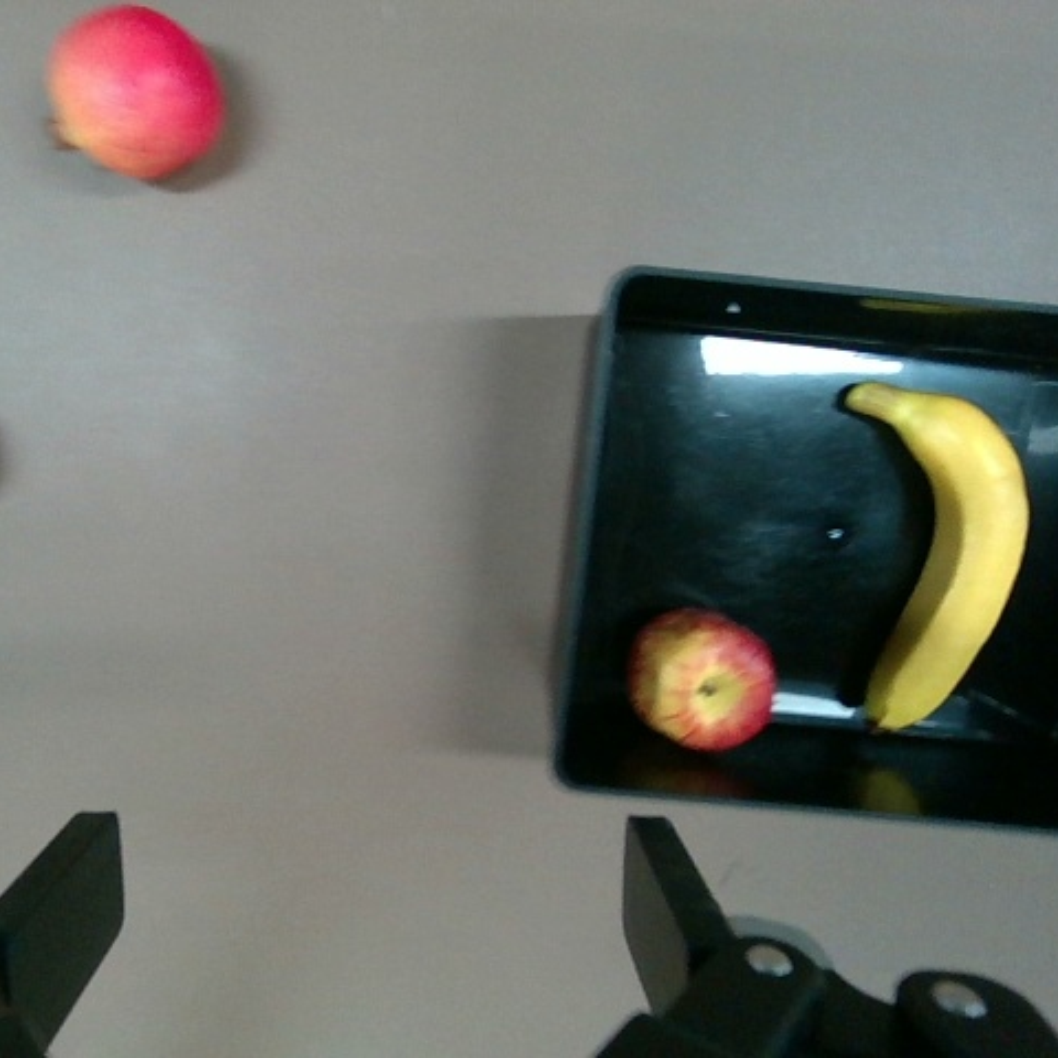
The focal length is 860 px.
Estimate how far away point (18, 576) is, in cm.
50.1
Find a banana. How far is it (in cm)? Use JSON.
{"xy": [964, 452], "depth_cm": 43.8}
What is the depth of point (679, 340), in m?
0.468
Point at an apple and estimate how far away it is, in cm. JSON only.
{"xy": [699, 671], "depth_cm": 42.9}
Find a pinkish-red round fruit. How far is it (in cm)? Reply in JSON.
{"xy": [133, 82], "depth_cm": 38.9}
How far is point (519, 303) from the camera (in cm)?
46.9
